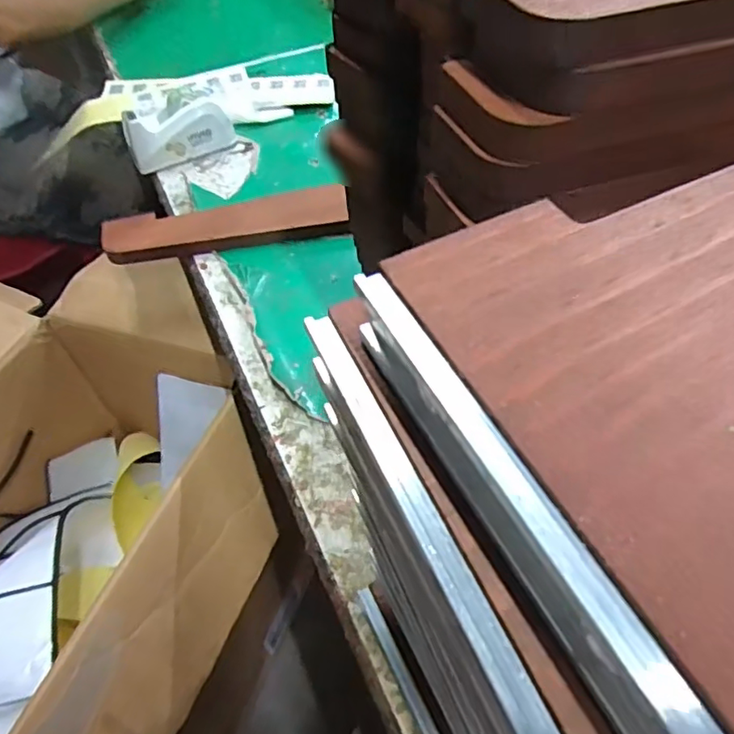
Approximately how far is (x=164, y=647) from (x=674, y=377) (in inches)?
20.13

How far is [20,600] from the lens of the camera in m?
0.563

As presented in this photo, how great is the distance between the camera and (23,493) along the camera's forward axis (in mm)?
703

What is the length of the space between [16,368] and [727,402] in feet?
2.356

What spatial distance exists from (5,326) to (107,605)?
0.391 m

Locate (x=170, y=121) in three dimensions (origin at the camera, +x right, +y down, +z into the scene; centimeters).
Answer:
(-21.9, -27.4, 66.8)

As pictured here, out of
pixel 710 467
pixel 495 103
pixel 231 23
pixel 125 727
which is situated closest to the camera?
pixel 710 467

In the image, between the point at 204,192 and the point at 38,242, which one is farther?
the point at 38,242

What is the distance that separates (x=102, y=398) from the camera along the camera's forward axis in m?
0.786

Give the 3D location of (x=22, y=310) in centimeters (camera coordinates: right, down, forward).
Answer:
(-40.0, -6.6, 69.3)

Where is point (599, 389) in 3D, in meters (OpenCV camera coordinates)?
(0.031, 0.003, 0.079)

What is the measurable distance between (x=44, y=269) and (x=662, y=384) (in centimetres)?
113.3

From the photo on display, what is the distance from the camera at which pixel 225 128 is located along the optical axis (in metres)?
0.696

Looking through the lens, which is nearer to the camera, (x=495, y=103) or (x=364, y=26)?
(x=495, y=103)

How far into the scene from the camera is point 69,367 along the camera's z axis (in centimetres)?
72.3

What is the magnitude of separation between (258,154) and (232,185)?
2.37 inches

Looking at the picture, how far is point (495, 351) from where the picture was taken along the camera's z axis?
83 mm

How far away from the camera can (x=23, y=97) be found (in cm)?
96.5

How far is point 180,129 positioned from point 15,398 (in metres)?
0.350

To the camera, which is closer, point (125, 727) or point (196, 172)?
point (125, 727)

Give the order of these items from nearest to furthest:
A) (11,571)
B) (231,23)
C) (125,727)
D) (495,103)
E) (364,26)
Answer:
(495,103), (364,26), (125,727), (11,571), (231,23)

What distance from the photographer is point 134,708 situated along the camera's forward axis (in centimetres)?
46.4

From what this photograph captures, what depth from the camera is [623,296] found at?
88mm
